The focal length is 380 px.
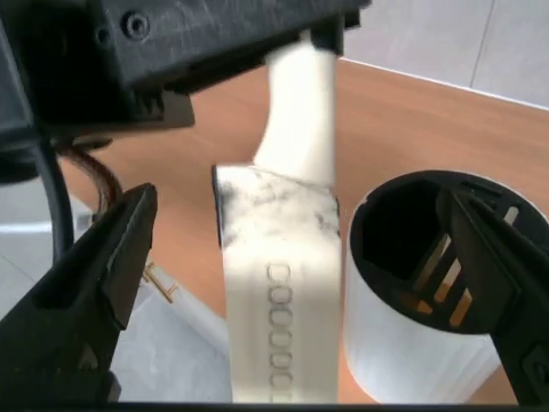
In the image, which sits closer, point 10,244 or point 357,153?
point 357,153

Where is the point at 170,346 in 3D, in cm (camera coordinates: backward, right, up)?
(-130.6, -36.4, -49.3)

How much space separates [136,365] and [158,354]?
0.082 meters

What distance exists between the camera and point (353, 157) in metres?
0.626

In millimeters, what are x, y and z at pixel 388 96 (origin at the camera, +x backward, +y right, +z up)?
(-709, 217, 209)

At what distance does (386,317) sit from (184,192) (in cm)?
46.7

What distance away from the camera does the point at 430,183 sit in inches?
11.88

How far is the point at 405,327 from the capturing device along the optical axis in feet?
0.811

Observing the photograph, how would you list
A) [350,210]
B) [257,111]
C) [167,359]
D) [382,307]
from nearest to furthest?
[382,307], [350,210], [257,111], [167,359]

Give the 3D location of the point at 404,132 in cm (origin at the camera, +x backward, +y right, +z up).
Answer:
(-64.4, 22.5, 12.8)

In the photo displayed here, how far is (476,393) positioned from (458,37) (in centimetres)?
54.8

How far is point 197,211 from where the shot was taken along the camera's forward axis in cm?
61.3

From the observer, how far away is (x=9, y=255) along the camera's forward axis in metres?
0.926

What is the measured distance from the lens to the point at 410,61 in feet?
2.337

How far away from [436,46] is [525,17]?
142 millimetres

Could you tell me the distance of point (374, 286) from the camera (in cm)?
25.9

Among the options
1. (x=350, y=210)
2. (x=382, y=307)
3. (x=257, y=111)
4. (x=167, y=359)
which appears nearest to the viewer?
(x=382, y=307)

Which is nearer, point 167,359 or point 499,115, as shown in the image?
point 499,115

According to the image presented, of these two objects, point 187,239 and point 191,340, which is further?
point 191,340

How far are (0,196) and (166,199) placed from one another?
519 mm

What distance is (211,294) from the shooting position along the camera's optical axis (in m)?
0.502

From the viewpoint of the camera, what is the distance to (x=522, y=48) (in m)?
0.574

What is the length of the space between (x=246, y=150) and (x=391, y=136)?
259mm
